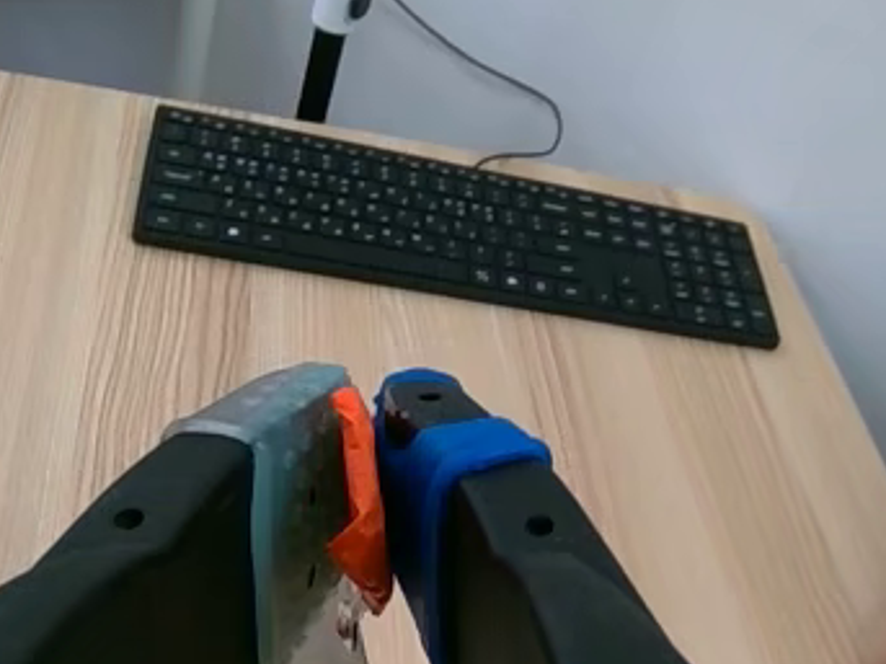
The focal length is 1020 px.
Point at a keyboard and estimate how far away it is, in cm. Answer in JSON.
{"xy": [244, 192], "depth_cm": 60.0}
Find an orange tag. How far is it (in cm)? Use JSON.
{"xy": [357, 549], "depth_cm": 11.7}
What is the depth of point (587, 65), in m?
0.80
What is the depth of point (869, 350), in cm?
78.1
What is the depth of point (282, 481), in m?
0.11
